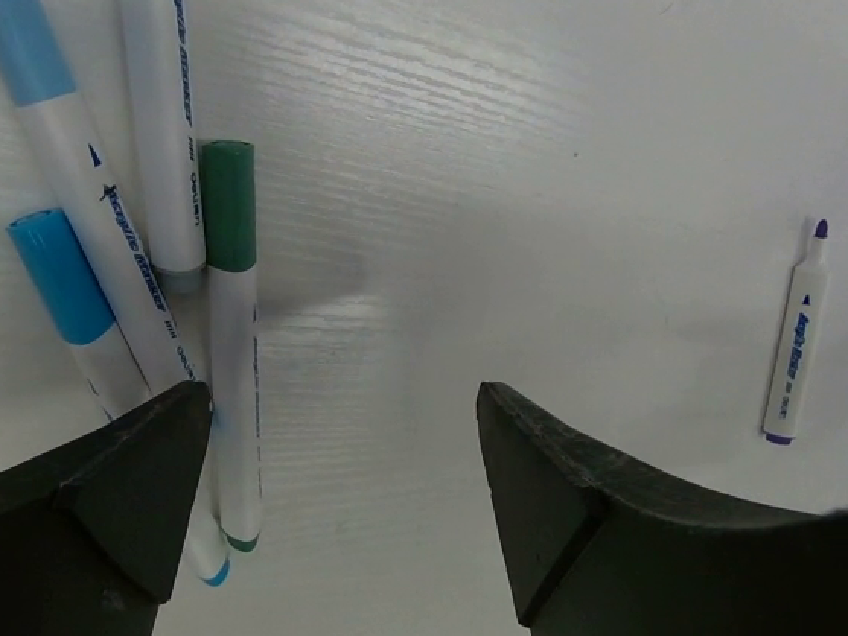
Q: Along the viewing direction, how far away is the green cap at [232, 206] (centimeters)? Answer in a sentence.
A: That's 14.1 centimeters.
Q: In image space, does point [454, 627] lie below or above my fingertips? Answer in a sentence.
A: Point [454, 627] appears below the fingertips in the 2D image.
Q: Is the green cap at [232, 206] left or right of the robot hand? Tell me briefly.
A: Hmm, left.
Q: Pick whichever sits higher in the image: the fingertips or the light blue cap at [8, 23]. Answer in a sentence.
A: The light blue cap at [8, 23] is higher in the image.
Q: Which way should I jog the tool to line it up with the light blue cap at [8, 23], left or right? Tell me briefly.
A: Left, no doubt.
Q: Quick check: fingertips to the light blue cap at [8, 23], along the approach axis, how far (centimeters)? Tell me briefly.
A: 3.4 centimeters more.
